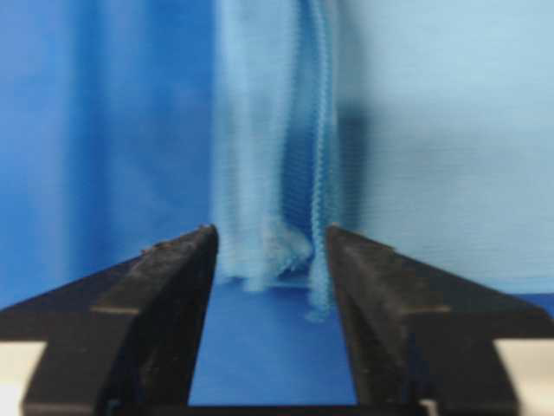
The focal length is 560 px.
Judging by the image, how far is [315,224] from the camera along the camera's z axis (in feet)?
0.662

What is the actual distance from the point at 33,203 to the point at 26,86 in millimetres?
49

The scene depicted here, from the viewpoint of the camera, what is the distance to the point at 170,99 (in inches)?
9.03

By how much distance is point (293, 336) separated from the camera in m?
0.208

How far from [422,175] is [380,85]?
3.8 centimetres

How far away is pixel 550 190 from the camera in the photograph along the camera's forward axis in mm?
205

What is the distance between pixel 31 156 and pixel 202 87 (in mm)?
74

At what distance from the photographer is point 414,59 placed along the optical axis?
214 mm

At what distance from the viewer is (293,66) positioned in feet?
0.698

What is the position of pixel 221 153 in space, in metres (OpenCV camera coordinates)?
(-0.020, -0.024, 0.218)

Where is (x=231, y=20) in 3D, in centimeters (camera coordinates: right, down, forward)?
(-1.6, -7.6, 21.8)

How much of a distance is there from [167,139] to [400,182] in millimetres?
94

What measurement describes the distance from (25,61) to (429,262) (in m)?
0.181

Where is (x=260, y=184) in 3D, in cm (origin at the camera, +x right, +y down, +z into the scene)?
(-0.5, -1.2, 20.8)

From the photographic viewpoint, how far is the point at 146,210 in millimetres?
224

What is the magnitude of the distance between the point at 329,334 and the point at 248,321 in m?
0.031

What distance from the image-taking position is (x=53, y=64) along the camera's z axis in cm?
23.2

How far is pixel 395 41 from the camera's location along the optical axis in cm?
21.5
